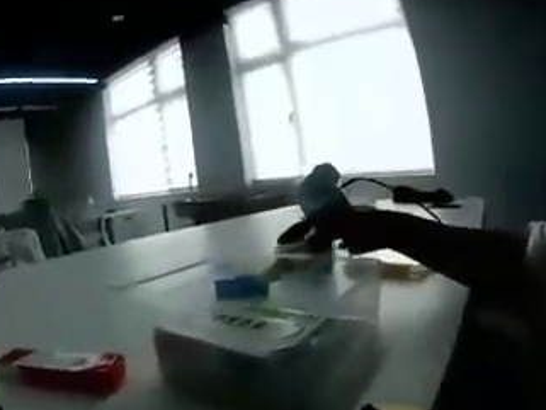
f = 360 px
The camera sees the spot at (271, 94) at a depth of 10.2 feet.
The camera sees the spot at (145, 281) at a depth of 2.2 feet.
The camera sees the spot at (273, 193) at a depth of 10.4 feet.
